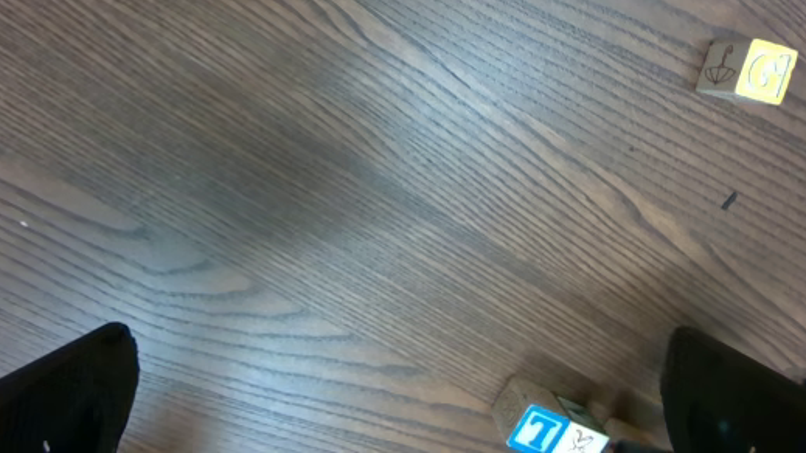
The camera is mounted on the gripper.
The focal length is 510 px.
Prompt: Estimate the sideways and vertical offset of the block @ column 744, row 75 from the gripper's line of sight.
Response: 18.8 cm to the right, 0.3 cm up

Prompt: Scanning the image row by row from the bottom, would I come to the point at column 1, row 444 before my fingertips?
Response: yes

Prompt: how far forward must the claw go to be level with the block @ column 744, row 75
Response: 19.4 cm

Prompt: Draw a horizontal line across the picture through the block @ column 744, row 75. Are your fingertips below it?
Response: yes

